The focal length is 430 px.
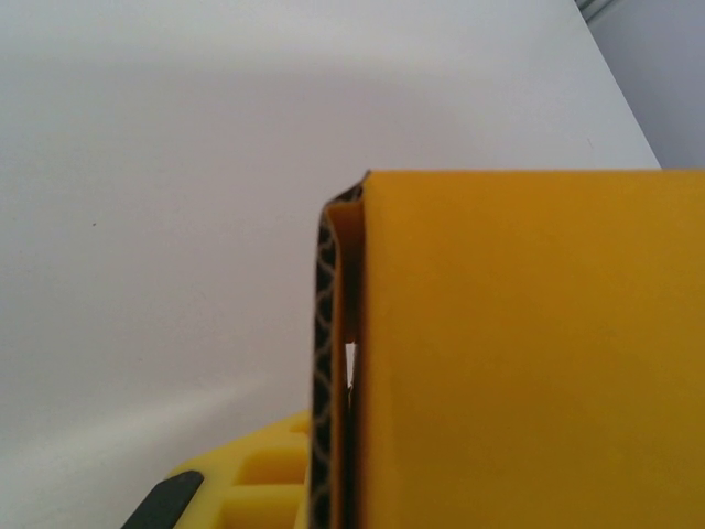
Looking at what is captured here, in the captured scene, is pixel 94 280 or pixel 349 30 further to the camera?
pixel 349 30

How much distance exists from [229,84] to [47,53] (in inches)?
3.28

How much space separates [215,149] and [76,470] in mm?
150

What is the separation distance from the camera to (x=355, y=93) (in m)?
0.291

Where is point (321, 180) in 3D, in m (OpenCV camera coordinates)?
(-0.016, -0.048, 0.248)

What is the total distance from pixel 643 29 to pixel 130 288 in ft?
2.452

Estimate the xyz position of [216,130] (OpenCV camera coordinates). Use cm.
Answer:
(-6.9, -6.9, 22.3)

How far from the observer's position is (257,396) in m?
0.187

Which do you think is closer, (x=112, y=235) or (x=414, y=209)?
(x=414, y=209)

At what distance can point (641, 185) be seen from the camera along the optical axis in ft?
0.222

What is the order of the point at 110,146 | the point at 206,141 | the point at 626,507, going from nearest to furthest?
the point at 626,507 < the point at 110,146 < the point at 206,141

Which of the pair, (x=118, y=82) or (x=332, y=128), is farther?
(x=332, y=128)

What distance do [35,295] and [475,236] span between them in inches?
6.47

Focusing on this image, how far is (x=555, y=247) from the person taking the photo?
63 mm

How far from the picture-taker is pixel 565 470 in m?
0.048

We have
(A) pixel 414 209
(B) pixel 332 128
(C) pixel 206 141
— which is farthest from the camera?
(B) pixel 332 128

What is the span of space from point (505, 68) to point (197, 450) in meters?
0.419

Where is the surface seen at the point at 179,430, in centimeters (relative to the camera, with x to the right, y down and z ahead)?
(-6.6, 6.4, 16.7)

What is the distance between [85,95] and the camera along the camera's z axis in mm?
194

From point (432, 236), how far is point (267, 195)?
0.173 metres

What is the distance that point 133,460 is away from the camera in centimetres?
15.6

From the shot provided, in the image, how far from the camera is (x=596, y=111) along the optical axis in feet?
1.630

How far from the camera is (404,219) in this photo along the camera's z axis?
0.066 meters
